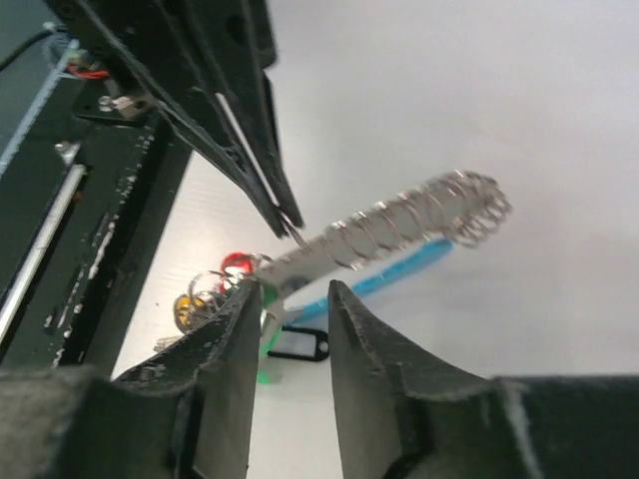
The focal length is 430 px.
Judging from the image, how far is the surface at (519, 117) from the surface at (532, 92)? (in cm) 3.0
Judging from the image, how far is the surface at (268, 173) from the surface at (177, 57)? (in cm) 5.2
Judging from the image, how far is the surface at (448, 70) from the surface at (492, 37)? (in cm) 5.9
